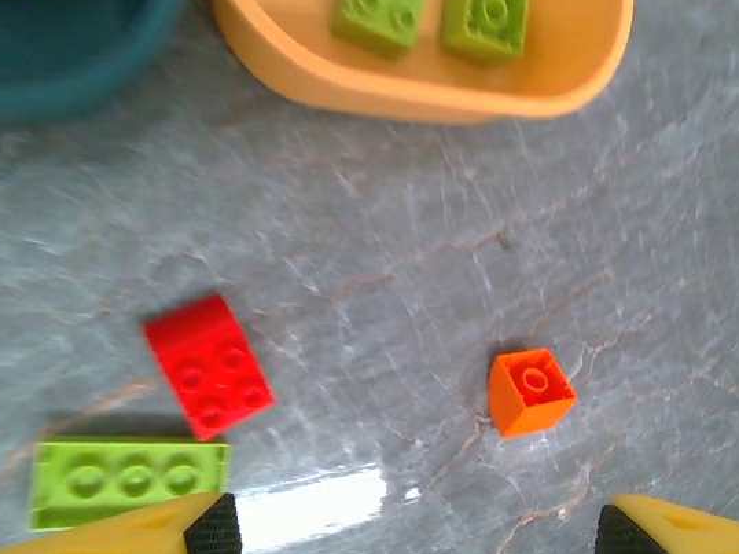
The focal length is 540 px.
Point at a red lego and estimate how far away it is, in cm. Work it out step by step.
Position in the image: (209, 364)
Edge pixels: (179, 307), (239, 422)
Span in pixels = √((239 - 179)² + (422 - 307)²) = 130 px
True span ≈ 5.1 cm
Depth = focal length × true span / span in pixels = 540 × 5.1 / 130 = 21.2 cm
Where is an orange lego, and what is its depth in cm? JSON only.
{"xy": [532, 391], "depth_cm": 26.1}
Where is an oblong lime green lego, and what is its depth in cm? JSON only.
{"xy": [131, 483], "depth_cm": 20.0}
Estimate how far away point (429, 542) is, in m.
0.269
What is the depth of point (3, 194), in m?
0.185
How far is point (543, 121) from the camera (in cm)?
27.9
